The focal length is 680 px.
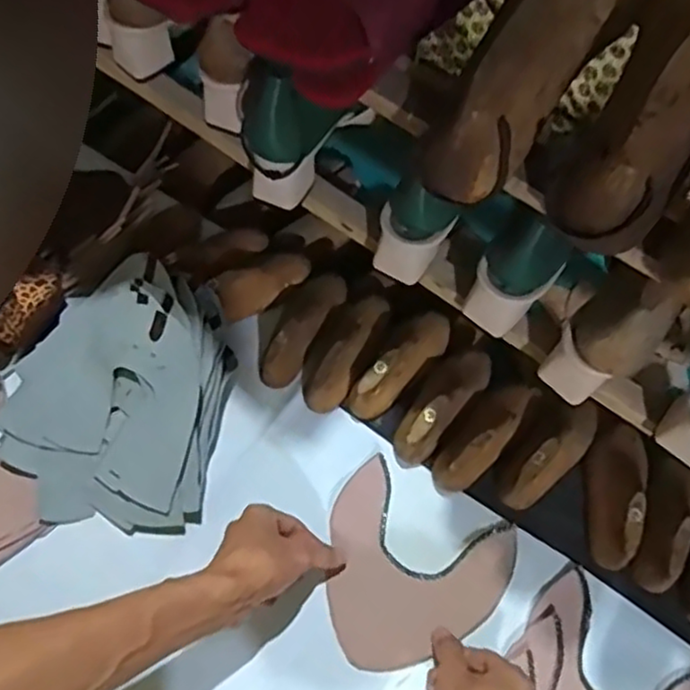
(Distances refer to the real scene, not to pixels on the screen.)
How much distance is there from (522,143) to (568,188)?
40mm

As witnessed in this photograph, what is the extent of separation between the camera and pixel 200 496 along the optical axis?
0.636 meters

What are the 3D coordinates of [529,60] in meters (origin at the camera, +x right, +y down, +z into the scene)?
(0.101, -0.156, 0.374)

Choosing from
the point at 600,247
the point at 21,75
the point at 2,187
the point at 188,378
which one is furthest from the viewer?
the point at 2,187

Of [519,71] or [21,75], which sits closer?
[519,71]

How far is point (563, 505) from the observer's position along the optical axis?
0.628m

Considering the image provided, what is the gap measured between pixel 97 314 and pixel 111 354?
4.7 centimetres

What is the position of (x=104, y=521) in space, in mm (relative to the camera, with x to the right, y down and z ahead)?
(-227, 167, 643)

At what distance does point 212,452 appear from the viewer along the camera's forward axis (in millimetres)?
661

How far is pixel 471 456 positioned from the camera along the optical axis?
0.610 m

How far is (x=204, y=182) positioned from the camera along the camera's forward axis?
855 mm

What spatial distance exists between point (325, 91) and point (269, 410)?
34.2 cm

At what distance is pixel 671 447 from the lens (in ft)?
1.789

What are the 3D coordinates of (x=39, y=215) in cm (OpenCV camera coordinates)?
(-42.6, -18.1, 95.0)

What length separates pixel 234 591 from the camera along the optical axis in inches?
19.06

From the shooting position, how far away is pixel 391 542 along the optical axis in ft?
2.046

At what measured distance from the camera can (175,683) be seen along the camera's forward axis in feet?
1.892

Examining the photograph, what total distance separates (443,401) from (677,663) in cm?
30.2

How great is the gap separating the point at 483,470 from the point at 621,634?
0.183 metres

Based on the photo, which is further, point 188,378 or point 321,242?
point 321,242

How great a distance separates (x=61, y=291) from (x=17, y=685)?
413 mm

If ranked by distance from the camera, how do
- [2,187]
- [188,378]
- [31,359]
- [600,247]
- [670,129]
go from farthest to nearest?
[2,187]
[31,359]
[188,378]
[600,247]
[670,129]

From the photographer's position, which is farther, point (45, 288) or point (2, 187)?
point (2, 187)
